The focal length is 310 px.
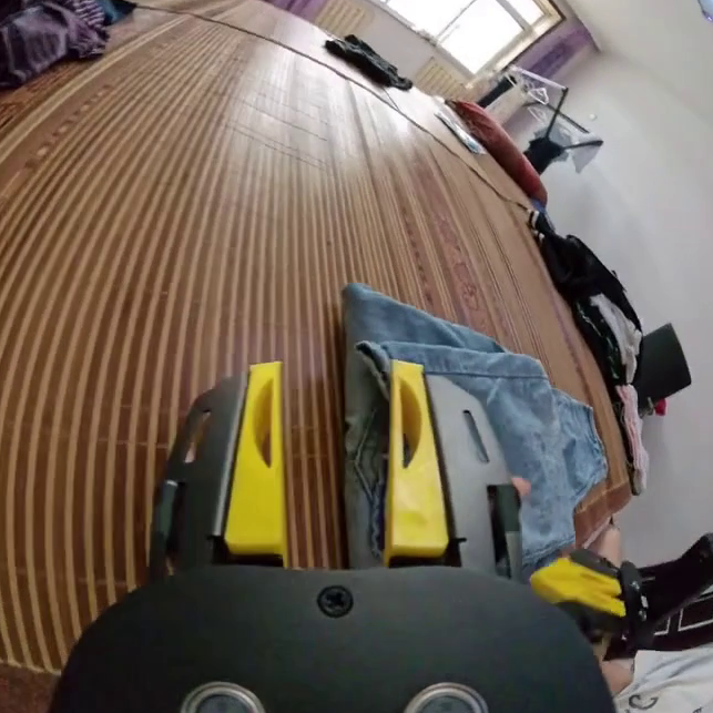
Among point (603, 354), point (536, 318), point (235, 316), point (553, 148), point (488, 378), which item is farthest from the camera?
point (553, 148)

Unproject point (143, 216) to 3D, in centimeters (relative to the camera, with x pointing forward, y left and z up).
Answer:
(20.4, 17.1, 11.6)

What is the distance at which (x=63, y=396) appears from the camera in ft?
0.425

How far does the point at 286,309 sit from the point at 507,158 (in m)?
1.715

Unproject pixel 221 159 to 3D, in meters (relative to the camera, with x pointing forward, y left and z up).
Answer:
(0.281, 0.143, 0.216)

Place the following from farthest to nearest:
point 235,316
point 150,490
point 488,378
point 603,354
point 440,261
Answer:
point 603,354 > point 440,261 > point 488,378 > point 235,316 > point 150,490

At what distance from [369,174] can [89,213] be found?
42.7 cm

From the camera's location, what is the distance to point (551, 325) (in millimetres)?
785

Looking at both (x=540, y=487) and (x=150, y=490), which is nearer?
(x=150, y=490)

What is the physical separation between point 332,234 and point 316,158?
0.157 metres

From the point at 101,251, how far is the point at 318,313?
0.617 ft

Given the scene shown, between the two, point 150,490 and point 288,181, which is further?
point 288,181

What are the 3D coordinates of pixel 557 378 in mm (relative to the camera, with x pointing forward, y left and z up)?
(651, -471, -48)

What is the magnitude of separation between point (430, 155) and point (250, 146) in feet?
2.009

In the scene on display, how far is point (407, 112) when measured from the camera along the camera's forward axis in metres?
0.848

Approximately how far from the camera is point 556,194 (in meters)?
2.795

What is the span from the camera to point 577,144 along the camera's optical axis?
2.102m

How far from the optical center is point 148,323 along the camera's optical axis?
0.588ft

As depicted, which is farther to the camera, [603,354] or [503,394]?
[603,354]

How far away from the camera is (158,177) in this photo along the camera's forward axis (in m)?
0.224

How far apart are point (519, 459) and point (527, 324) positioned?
1.381 ft

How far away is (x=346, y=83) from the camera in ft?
2.136

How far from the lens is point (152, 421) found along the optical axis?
0.159m
